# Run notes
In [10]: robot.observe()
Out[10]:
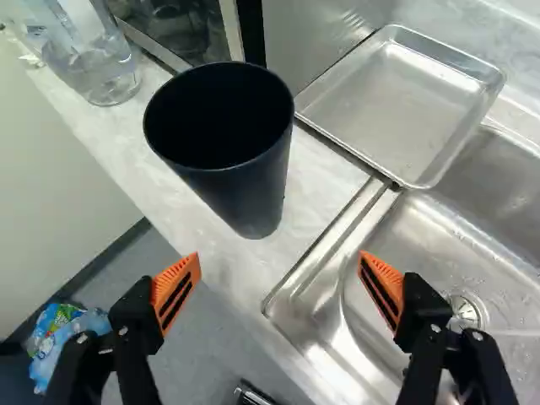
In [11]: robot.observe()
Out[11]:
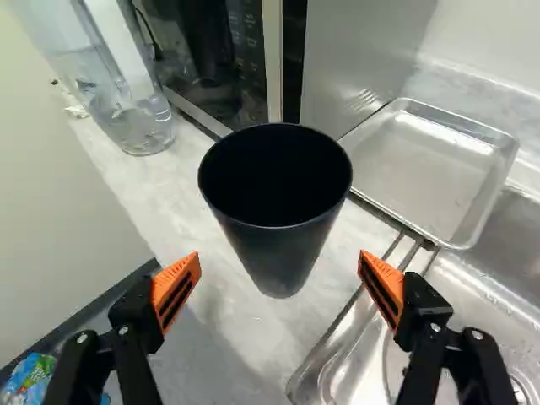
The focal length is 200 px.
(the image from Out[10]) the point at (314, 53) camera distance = 27cm
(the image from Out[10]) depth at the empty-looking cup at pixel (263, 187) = 13cm
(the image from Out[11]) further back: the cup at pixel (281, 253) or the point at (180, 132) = the point at (180, 132)
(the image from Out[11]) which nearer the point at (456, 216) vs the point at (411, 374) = the point at (411, 374)
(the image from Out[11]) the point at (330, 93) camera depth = 24cm
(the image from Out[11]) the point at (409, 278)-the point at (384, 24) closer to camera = the point at (409, 278)
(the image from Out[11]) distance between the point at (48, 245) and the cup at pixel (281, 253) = 91cm
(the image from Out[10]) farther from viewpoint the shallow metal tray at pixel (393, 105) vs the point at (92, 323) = the point at (92, 323)
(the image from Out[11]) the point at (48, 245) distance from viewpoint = 63cm
